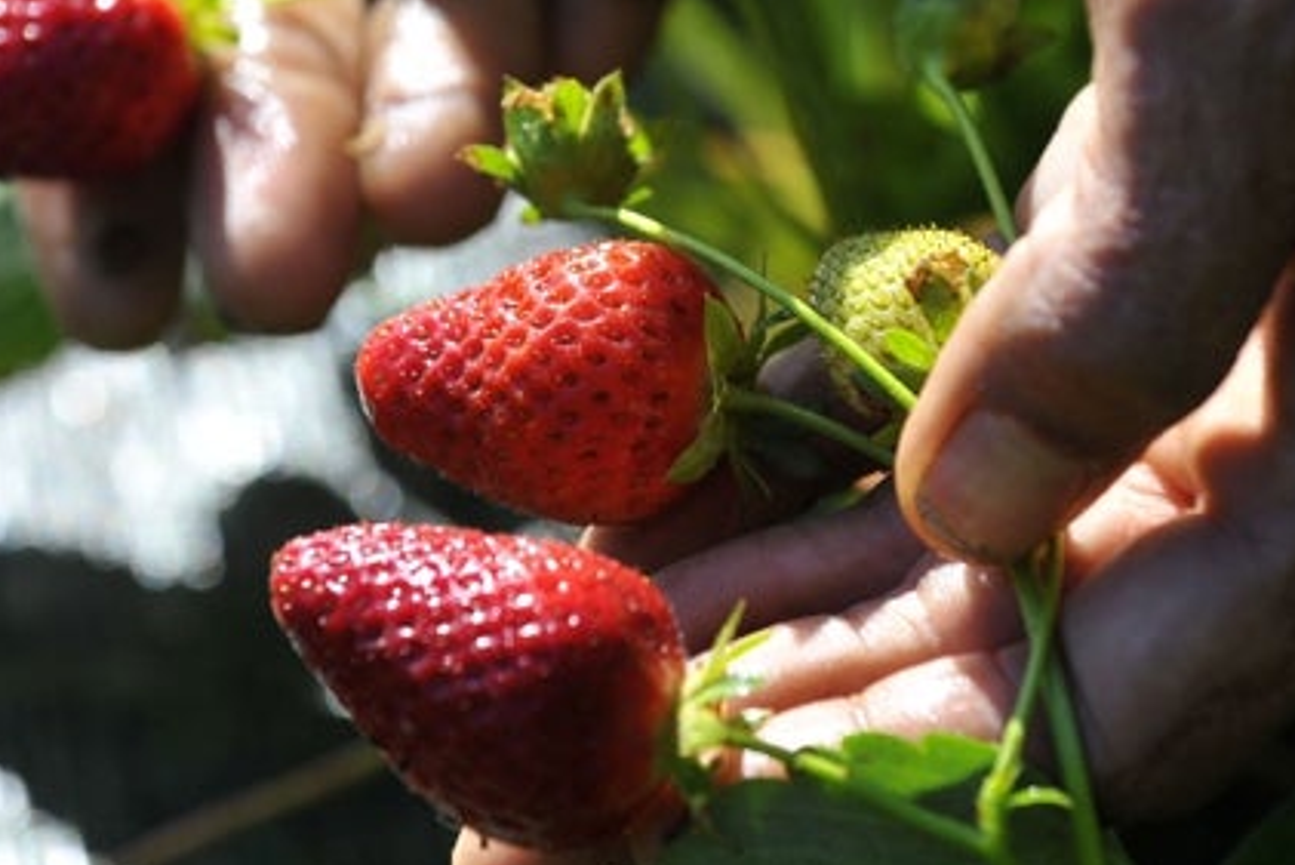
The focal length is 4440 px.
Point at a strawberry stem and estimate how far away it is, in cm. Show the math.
Location: (752, 281)
Edge pixels: (570, 201), (915, 395)
Apparent span = sqrt((915 - 570)^2 + (395 - 201)^2) = 396 px
Real span ≈ 3.5 cm
Distance from the camera = focal length * real span / apparent span = 4440 * 3.5 / 396 = 39.2 cm
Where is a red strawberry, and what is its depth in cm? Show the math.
Location: (493, 669)
Edge pixels: (275, 555), (669, 764)
Apparent span = sqrt((669 - 275)^2 + (764 - 555)^2) = 446 px
Real span ≈ 3.7 cm
Distance from the camera = focal length * real span / apparent span = 4440 * 3.7 / 446 = 36.8 cm
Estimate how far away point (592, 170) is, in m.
0.40
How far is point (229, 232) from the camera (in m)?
0.51
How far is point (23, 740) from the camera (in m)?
0.57
